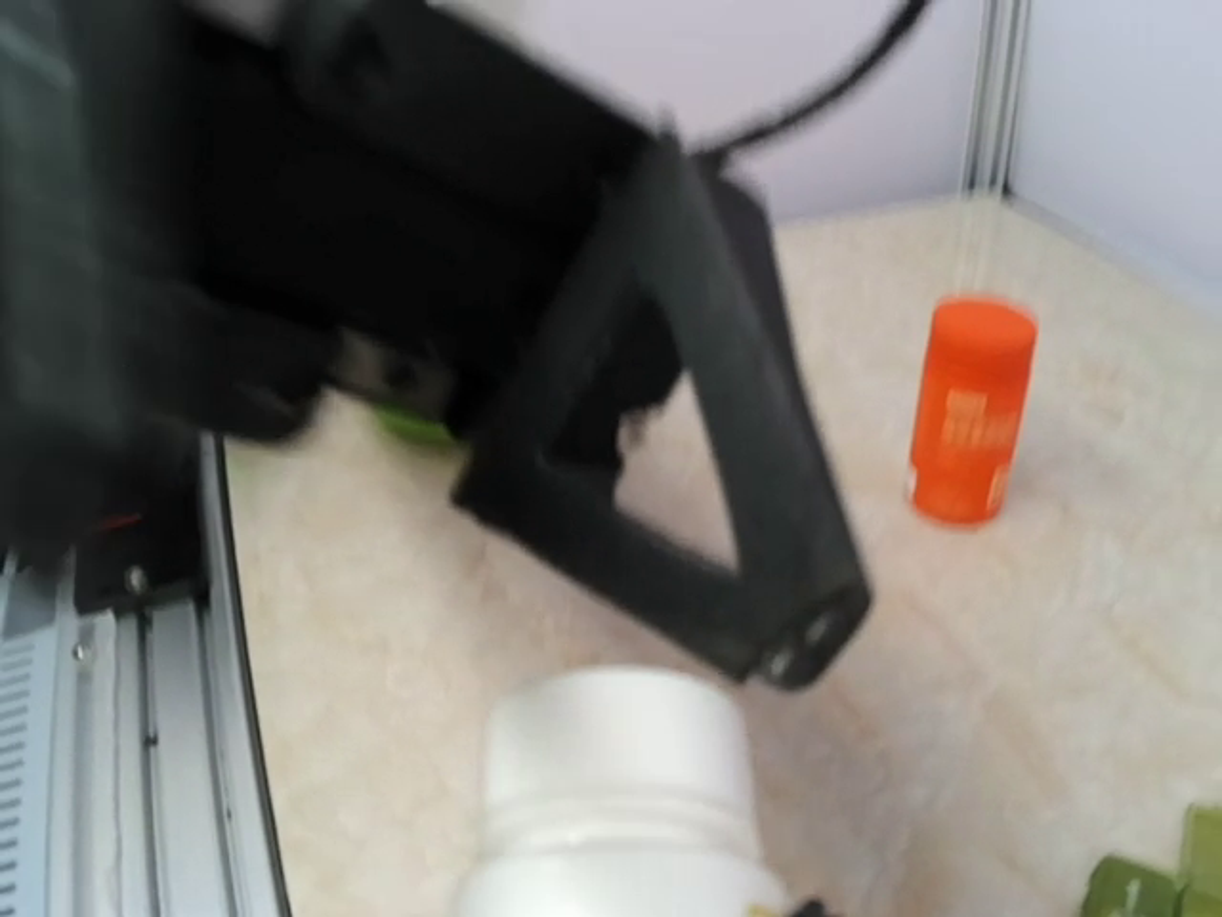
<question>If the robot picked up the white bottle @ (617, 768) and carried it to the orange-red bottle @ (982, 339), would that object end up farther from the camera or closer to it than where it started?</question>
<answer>Farther.</answer>
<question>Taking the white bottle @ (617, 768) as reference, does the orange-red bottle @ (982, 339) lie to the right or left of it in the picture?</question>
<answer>Right.</answer>
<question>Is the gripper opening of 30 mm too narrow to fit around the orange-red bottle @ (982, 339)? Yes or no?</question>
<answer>Yes.</answer>
